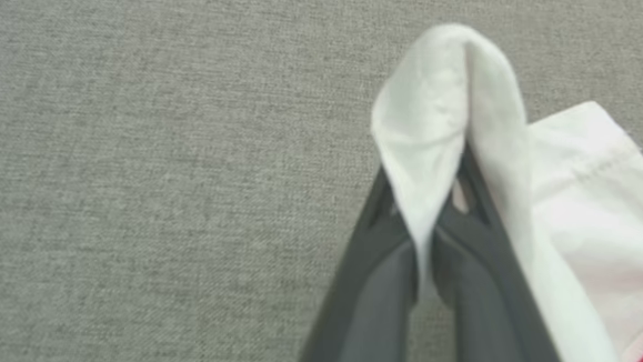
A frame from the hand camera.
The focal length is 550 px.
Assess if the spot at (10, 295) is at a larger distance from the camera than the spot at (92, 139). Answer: no
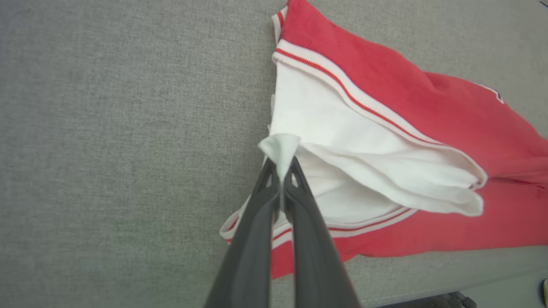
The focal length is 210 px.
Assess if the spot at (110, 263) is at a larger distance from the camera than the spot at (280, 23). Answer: no
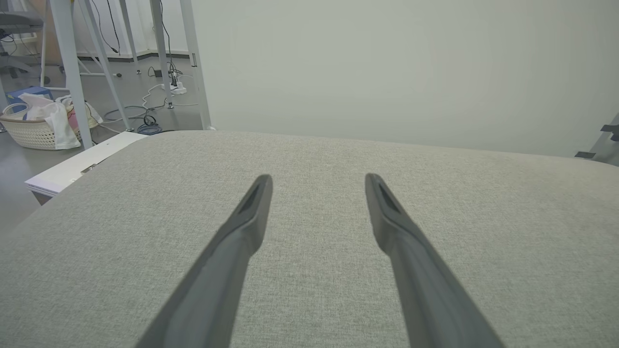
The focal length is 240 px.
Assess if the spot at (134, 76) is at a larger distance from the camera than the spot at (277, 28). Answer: yes
